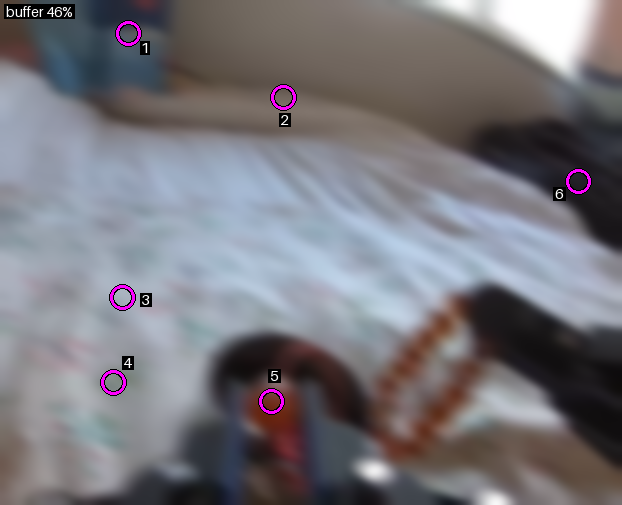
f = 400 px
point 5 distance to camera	12 cm.
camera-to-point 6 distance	84 cm.
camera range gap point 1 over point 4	49 cm.
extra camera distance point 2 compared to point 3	62 cm.
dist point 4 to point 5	16 cm.
